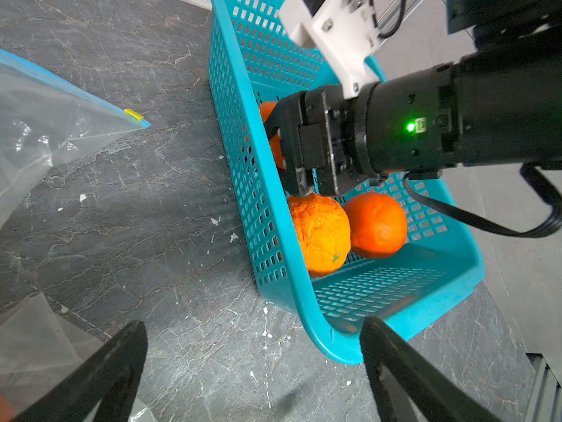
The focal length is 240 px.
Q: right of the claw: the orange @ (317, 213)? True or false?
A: True
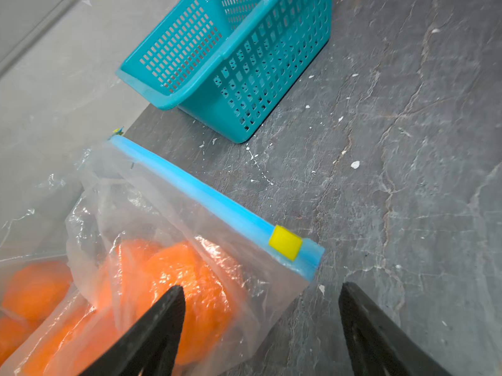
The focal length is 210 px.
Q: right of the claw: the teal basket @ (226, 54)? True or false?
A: False
